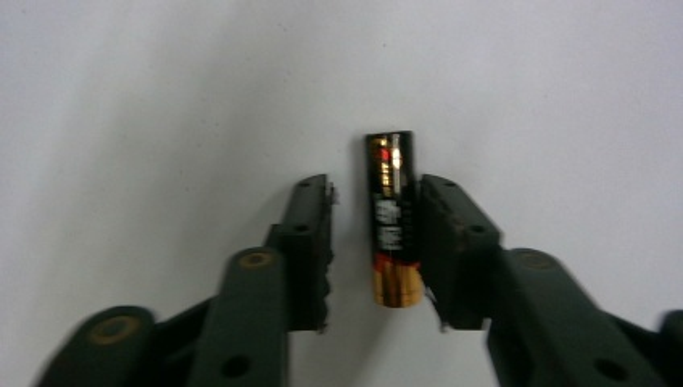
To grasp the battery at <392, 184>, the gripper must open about 1.2cm.
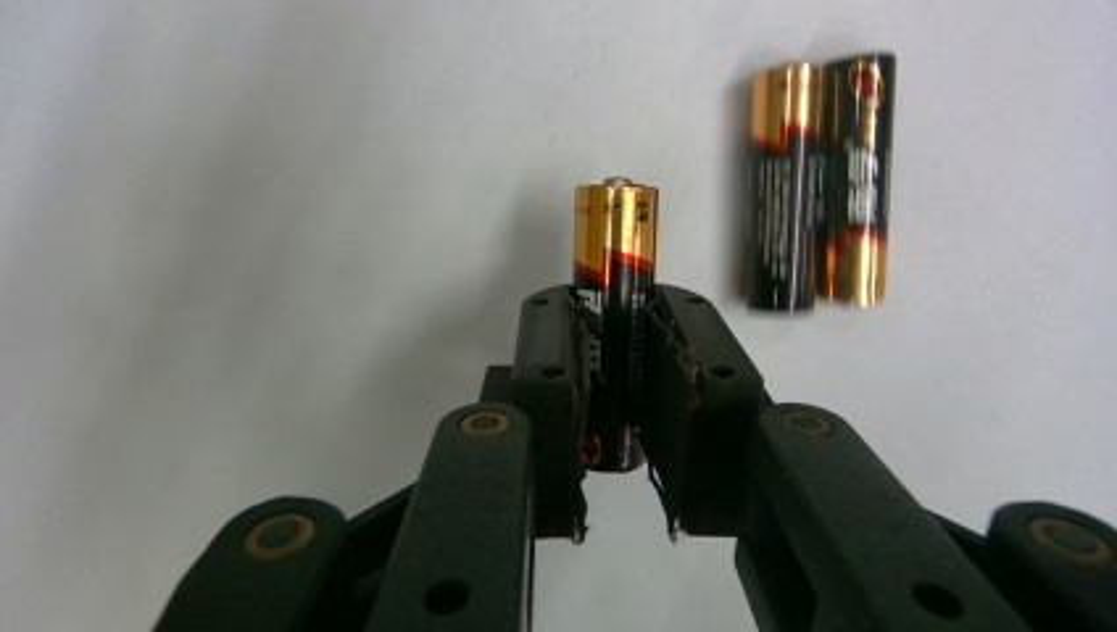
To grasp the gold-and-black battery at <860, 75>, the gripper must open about 1.3cm.
